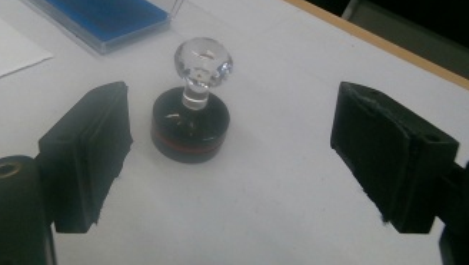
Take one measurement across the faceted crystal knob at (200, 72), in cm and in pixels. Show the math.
Real span ≈ 3.0 cm
Edges: (182, 77), (232, 66)
Span in pixels = √((232 − 182)² + (77 − 66)²) = 51 px
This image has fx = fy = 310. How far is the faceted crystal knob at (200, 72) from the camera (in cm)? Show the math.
Distance = focal length × real span / span in pixels = 310 × 3.0 / 51 = 18.2 cm
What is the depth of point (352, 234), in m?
0.196
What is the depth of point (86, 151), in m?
0.068
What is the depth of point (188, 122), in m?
0.200
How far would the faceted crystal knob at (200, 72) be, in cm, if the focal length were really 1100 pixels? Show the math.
Distance = focal length × real span / span in pixels = 1100 × 3.0 / 51 = 64.7 cm
